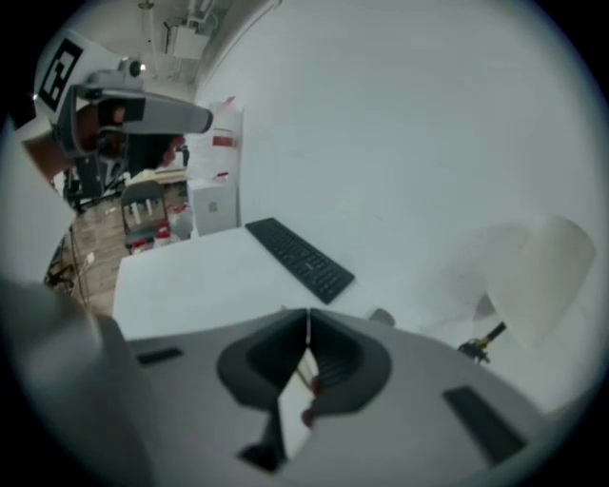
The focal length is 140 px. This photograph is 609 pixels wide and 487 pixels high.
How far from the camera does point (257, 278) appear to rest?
36.5 centimetres

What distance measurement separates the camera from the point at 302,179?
0.476 metres

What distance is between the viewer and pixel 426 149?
218 mm

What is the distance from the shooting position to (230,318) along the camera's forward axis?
25.6 cm

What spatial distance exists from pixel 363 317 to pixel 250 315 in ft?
0.887

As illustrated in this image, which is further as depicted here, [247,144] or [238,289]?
[247,144]

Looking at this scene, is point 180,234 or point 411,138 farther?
point 180,234

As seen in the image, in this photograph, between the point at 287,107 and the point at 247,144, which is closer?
the point at 287,107

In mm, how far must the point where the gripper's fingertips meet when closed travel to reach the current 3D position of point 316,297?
267

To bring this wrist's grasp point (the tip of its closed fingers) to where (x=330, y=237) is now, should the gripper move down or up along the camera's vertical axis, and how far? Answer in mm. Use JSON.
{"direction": "up", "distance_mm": 52}

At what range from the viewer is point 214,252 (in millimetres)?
406

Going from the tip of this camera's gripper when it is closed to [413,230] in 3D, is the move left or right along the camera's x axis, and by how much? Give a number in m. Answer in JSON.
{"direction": "right", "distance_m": 0.243}

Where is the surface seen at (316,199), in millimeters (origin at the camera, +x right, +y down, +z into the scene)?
(23, -123, 453)

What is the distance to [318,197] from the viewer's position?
44.6cm

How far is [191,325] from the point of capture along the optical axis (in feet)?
0.700

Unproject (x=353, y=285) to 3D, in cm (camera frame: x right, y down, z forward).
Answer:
(13.2, 14.6, 40.3)

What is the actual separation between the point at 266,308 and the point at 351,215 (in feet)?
1.049

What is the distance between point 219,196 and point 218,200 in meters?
0.026

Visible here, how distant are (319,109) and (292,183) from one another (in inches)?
10.45

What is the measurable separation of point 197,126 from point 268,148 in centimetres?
56.8

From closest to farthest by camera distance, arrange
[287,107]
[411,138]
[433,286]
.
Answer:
[411,138], [433,286], [287,107]

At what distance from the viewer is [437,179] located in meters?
0.222

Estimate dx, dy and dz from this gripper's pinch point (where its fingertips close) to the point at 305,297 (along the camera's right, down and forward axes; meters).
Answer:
(-0.001, 0.100, 0.240)

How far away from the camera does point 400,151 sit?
25.7 cm

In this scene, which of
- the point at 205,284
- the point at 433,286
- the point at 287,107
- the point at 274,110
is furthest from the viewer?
the point at 274,110

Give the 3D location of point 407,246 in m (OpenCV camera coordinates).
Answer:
(0.232, 0.023, 0.297)

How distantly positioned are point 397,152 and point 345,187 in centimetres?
15.7
